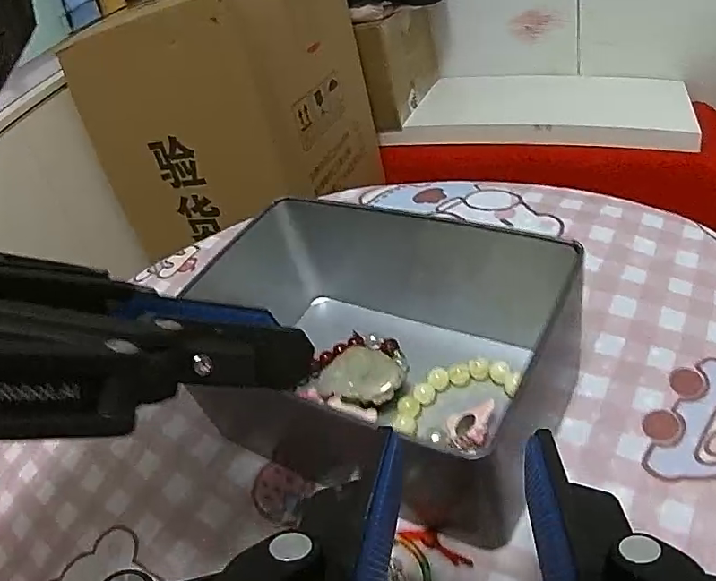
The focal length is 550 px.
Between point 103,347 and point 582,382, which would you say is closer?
point 103,347

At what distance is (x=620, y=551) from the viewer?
69 mm

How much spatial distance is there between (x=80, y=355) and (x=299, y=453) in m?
0.12

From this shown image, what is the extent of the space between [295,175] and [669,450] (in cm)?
76.1

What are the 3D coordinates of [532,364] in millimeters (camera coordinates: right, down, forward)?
(49, 21, 151)

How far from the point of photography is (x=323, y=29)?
0.89m

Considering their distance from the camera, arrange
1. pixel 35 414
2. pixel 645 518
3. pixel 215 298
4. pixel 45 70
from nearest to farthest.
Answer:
pixel 35 414 < pixel 645 518 < pixel 215 298 < pixel 45 70

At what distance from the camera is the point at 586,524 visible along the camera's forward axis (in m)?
0.08

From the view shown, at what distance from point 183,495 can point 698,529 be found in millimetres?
209

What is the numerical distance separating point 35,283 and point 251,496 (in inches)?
4.78

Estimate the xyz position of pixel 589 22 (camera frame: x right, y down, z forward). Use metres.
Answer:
(0.521, -0.647, 1.124)

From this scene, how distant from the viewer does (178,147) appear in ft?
2.91

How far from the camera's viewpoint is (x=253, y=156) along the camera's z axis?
0.85 m

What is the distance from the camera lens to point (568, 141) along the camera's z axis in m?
1.04

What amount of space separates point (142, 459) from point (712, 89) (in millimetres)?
1400

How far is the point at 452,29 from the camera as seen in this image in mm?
1268

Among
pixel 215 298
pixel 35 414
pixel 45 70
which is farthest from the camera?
pixel 45 70

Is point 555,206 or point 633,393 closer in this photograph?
point 633,393

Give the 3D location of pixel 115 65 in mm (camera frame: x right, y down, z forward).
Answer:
(-419, -369, 810)

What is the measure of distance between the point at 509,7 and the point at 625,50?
0.988ft

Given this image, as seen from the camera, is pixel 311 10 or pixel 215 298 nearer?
pixel 215 298

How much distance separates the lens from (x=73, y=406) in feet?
0.29

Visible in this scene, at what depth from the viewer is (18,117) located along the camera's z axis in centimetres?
83.7
